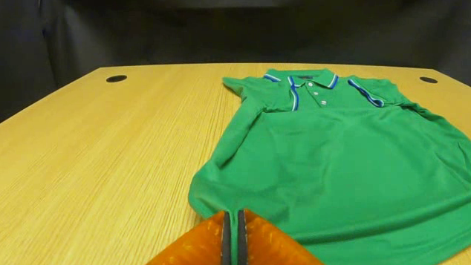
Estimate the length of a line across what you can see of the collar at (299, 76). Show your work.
Actual span ≈ 14.9 cm
Opposite edges: (265, 74), (338, 79)
Apparent span = sqrt((338 - 265)^2 + (79 - 74)^2) = 73 px
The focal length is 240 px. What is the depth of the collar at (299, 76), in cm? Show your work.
Distance from the camera = focal length * actual span / apparent span = 240 * 14.9 / 73 = 49.0 cm
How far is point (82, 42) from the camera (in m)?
0.664
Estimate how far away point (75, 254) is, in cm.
12.5
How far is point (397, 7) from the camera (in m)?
0.539
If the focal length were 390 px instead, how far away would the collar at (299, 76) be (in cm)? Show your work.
Distance from the camera = focal length * actual span / apparent span = 390 * 14.9 / 73 = 79.6 cm
